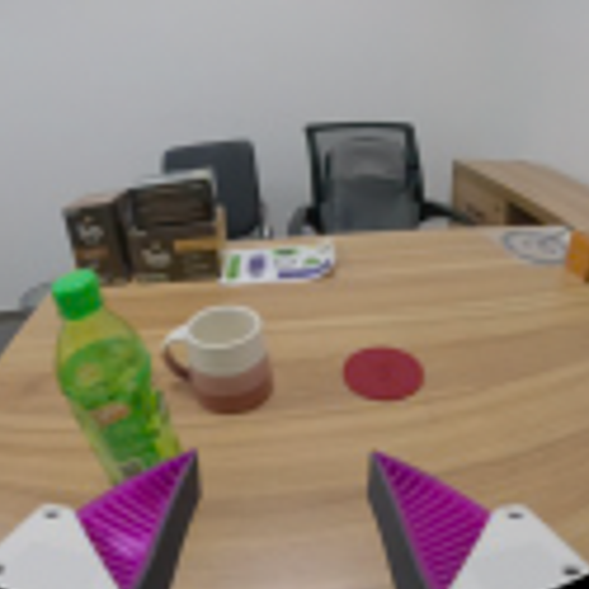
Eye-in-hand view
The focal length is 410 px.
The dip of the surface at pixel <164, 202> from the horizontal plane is 89 degrees.
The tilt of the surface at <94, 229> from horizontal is 89 degrees.
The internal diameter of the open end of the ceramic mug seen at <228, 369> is 6.6 centimeters.
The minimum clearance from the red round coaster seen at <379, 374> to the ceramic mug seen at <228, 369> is 7.9 centimeters.
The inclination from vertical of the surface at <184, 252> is 0 degrees.
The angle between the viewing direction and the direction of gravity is 61 degrees.
